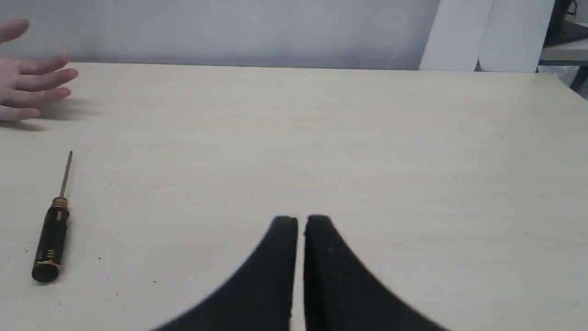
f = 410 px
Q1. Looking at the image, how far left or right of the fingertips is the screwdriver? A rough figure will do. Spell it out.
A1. one hundred ninety-five millimetres left

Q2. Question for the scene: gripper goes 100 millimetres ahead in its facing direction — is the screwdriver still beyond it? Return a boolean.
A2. true

